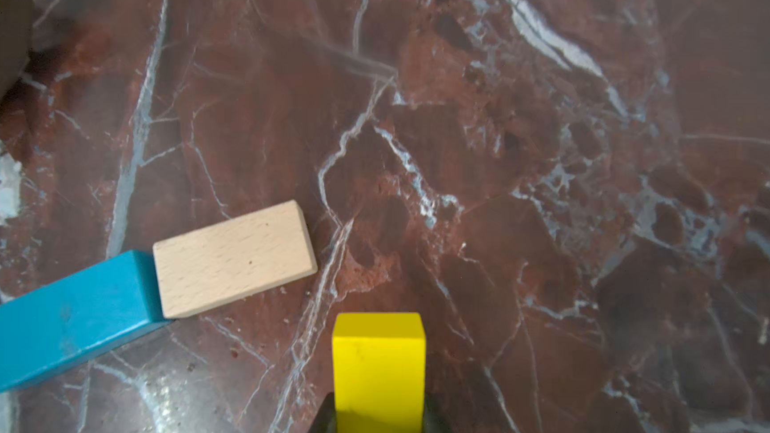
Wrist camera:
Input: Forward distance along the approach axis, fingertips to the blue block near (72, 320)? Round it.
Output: 1in
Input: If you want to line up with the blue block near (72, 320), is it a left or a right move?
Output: left
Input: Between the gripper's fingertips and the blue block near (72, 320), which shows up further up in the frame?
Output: the blue block near (72, 320)
